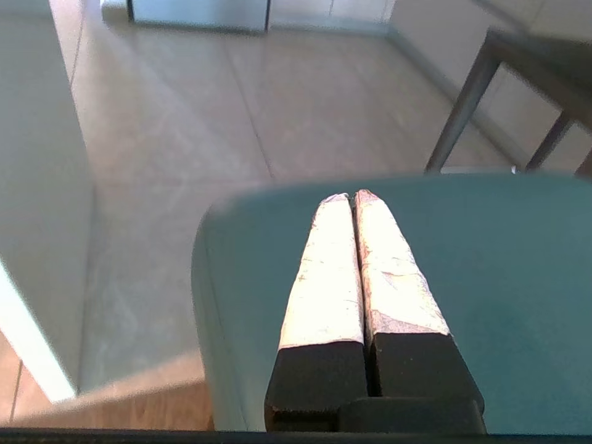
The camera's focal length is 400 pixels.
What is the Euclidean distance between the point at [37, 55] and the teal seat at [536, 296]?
about 0.8 metres
